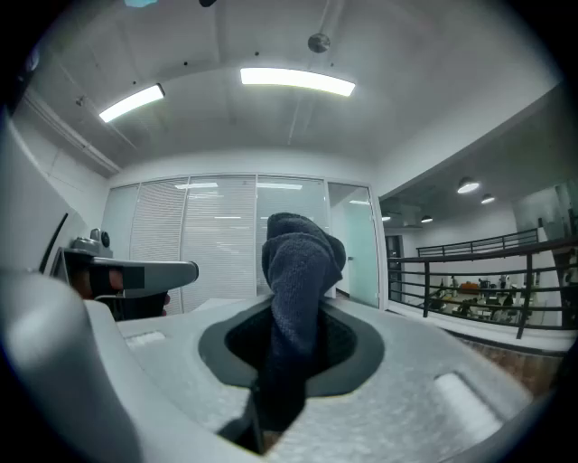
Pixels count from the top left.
The cloth at (x=299, y=263) is how far from the camera? No need to be exact. Don't use digits.
nine centimetres

Which has the larger depth value, point (x=377, y=255) or point (x=339, y=208)?
point (x=339, y=208)

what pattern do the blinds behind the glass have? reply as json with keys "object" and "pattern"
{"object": "blinds", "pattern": "thin horizontal stripes"}

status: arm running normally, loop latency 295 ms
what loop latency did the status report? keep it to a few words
295 ms

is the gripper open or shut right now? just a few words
closed on something

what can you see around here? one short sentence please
there's a dark cloth, a pale surface, glass panels with blinds, ceiling lights and a dark railing.

